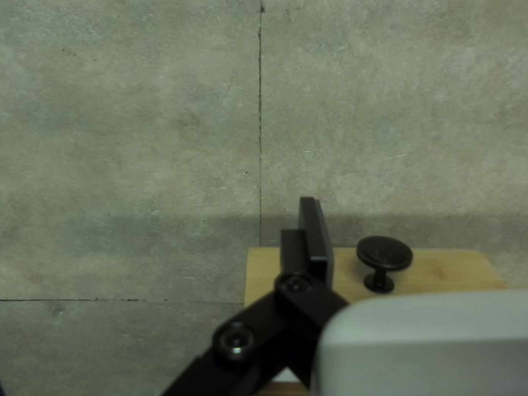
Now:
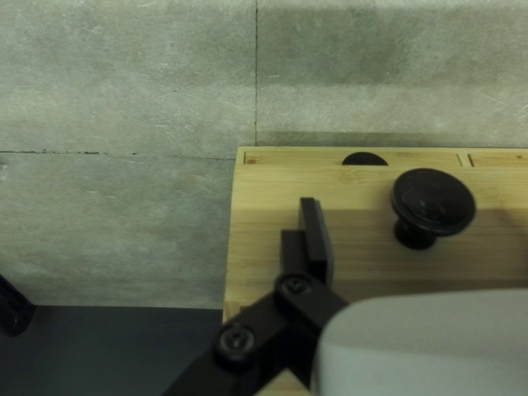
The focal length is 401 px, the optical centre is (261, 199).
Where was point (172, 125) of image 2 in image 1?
[197, 276]
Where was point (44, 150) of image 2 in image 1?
[96, 298]
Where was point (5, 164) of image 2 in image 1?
[61, 310]
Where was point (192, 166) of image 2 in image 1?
[210, 310]
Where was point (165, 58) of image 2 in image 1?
[198, 229]
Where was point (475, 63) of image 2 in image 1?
[409, 230]
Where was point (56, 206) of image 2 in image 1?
[92, 349]
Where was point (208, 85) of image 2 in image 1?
[226, 247]
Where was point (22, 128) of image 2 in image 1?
[85, 280]
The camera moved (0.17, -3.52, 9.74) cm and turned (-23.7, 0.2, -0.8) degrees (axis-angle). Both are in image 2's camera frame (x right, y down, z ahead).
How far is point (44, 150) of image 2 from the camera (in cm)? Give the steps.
Match in image 1: (96, 298)
Lens distortion: small
With the camera's turn undone = (96, 298) rotated by (23.7, -0.2, 0.8) degrees = (96, 127)
Parallax in x = 96 - 44 = 52 px
Pixels from centre = 96 - 261 = -165 px
Depth = (focal length × move right - pixels from centre × move ahead) / parallax = (401 × 0.17 - (-165) × 9.74) / 52 = (68.17 - (-1607.1)) / 52 = 1675.27 / 52 = 32.2 cm
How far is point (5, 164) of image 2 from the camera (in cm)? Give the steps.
Match in image 1: (61, 310)
Lens distortion: small
With the camera's turn undone = (61, 310) rotated by (23.7, -0.2, 0.8) degrees = (64, 138)
Parallax in x = 64 - 5 = 59 px
Pixels from centre = 64 - 261 = -197 px
Depth = (focal length × move right - pixels from centre × move ahead) / parallax = (401 × 0.17 - (-197) × 9.74) / 59 = (68.17 - (-1918.78)) / 59 = 1986.95 / 59 = 33.7 cm
